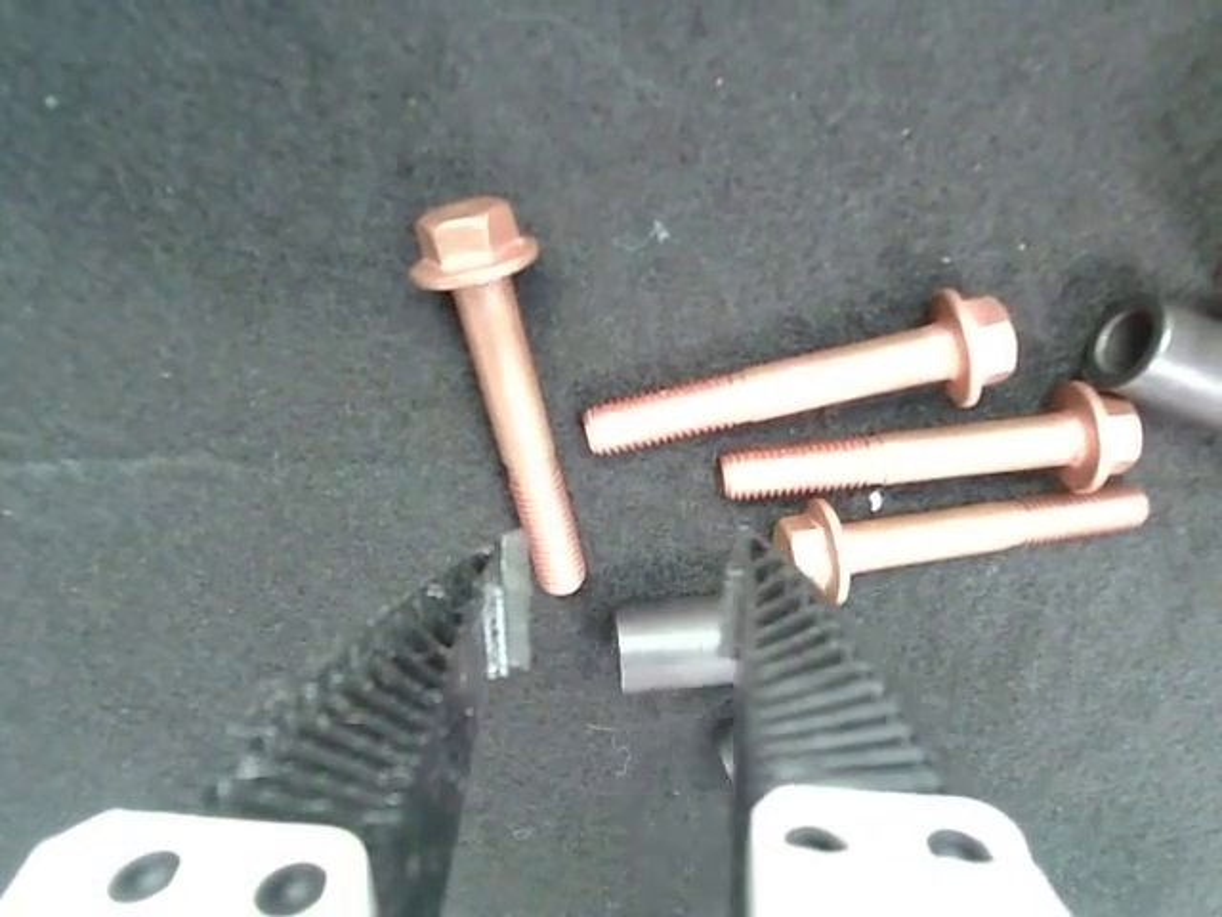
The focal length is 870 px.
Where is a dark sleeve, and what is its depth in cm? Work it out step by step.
Location: (669, 644)
Edges: (670, 597), (680, 688)
Apparent size = sqrt((680 - 670)^2 + (688 - 597)^2) = 92 px
Actual size ≈ 1.6 cm
Distance = focal length * actual size / apparent size = 870 * 1.6 / 92 = 15.1 cm
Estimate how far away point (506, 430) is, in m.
0.140
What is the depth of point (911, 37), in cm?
12.4
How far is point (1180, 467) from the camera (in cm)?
15.3
